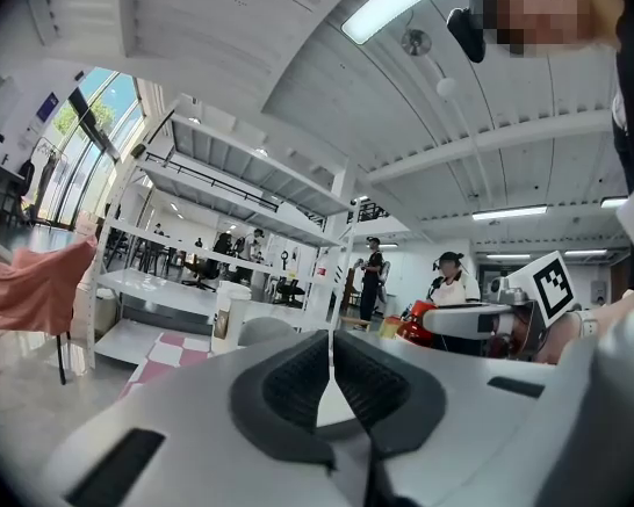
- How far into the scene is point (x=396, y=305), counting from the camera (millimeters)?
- 4813mm
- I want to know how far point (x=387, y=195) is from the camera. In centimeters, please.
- 299.1cm
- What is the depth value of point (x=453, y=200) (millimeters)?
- 2596mm
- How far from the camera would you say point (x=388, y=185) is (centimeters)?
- 283.4cm
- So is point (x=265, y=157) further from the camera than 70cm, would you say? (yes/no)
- yes
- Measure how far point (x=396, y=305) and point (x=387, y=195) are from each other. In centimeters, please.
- 338.2cm
